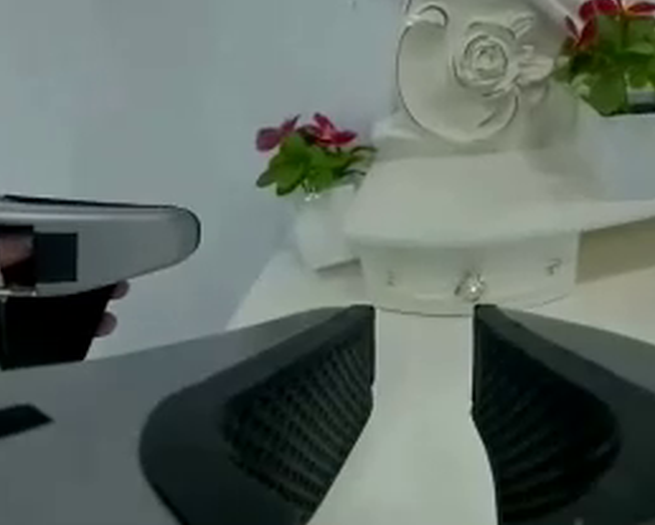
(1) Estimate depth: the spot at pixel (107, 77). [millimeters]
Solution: 405
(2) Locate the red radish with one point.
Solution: Not visible
